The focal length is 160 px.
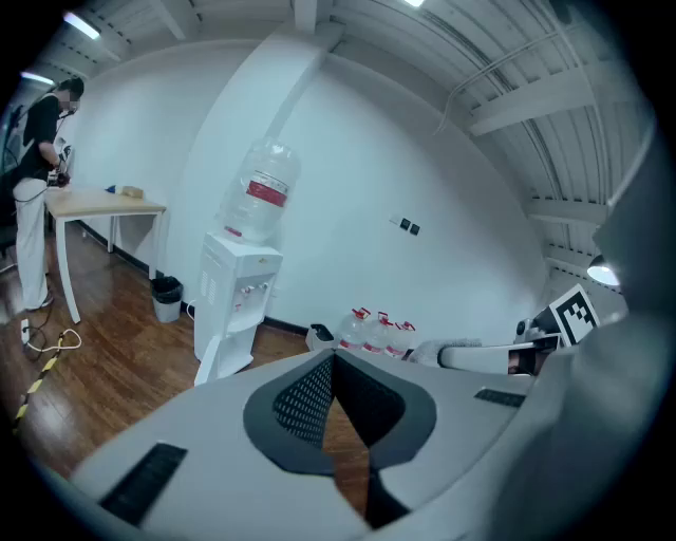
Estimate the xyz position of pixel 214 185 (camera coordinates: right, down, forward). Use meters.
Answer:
(-0.818, -0.571, 0.867)

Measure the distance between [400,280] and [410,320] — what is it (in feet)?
1.74

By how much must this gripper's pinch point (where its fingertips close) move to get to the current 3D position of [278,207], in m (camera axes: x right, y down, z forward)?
(-0.253, -0.320, 0.540)

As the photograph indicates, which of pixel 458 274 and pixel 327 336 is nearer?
pixel 327 336

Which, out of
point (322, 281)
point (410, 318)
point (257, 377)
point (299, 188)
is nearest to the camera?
point (257, 377)

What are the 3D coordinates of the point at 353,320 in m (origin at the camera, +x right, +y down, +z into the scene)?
(0.163, 0.453, 1.338)

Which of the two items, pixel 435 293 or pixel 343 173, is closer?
pixel 343 173

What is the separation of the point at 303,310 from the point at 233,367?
0.74 metres

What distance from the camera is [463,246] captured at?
152.6 centimetres

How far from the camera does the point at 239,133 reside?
78.2 cm

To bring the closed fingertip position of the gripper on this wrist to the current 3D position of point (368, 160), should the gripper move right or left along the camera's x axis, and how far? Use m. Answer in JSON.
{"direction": "right", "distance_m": 0.274}

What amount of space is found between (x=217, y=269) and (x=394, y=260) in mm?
1357

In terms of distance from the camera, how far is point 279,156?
544 mm

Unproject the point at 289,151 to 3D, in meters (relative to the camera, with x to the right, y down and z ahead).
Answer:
(-0.186, -0.490, 0.566)

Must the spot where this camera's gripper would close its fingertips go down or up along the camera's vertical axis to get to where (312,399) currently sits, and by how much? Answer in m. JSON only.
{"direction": "down", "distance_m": 0.023}

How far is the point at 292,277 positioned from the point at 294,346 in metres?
0.61

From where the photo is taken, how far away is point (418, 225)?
1.38m

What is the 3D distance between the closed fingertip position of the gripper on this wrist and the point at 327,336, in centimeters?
135.9

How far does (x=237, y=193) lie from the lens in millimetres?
536

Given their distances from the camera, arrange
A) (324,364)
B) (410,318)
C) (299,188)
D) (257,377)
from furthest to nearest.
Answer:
(410,318)
(299,188)
(324,364)
(257,377)

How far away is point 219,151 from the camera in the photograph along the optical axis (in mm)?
795

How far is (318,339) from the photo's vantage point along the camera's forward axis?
1.27 metres

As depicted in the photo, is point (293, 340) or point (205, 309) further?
point (293, 340)

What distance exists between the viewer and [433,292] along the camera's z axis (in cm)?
160.1

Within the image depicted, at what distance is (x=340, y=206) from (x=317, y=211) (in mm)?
194

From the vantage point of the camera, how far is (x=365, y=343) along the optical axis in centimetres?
137.1

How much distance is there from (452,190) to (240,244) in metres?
1.93
